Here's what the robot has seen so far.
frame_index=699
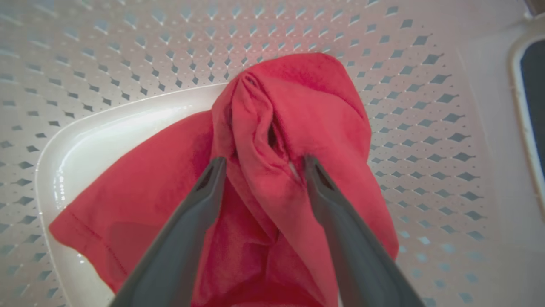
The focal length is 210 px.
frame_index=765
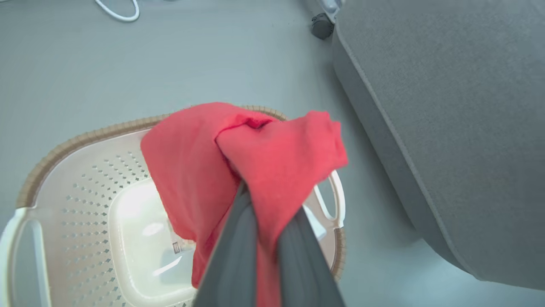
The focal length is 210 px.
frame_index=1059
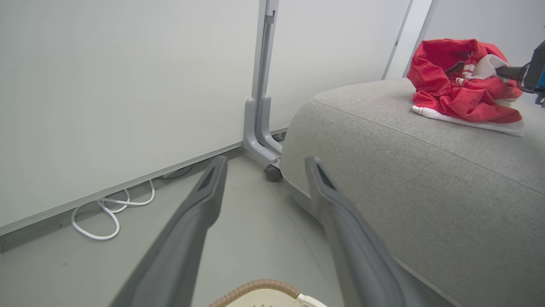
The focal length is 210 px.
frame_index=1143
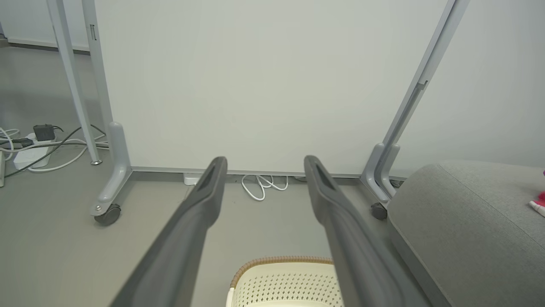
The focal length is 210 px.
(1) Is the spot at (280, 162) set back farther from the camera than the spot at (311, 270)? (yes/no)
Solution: yes
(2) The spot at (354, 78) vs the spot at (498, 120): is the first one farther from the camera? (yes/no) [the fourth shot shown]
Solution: no
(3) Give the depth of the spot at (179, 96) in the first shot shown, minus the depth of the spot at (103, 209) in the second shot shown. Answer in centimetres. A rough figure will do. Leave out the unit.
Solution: -10
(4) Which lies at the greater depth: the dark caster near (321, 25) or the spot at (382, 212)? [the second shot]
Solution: dark caster near (321, 25)
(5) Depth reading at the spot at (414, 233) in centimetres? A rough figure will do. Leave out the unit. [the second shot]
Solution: 45
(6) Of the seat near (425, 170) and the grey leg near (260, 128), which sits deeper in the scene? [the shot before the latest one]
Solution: grey leg
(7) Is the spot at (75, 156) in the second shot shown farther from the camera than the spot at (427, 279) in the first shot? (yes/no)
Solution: yes
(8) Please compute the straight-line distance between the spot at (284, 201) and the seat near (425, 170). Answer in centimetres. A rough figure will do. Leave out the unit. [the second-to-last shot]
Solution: 41
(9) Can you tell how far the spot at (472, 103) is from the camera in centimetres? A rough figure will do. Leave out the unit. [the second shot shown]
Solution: 26
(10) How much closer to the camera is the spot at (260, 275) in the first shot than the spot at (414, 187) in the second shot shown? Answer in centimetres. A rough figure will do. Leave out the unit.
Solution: 20
